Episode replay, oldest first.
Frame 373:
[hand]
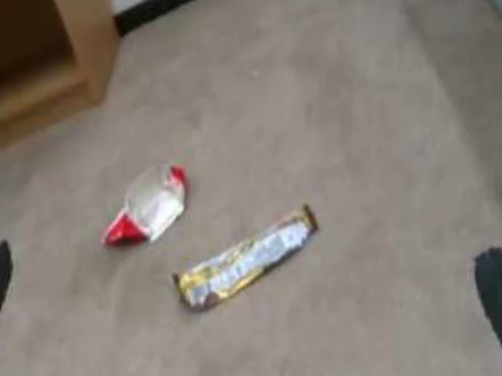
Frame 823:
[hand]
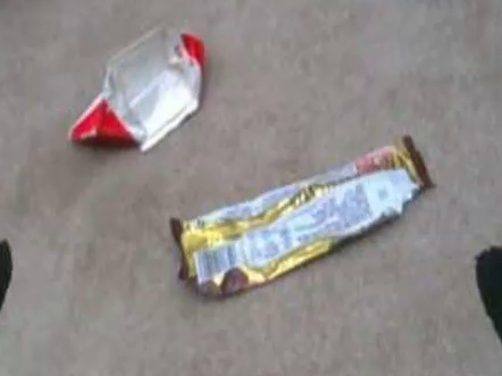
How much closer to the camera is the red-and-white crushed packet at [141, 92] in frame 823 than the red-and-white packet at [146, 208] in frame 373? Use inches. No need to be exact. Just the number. 13
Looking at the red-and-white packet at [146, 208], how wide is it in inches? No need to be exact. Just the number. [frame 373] 3
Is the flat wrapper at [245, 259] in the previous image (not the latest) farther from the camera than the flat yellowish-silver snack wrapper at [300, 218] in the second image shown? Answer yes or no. Yes.
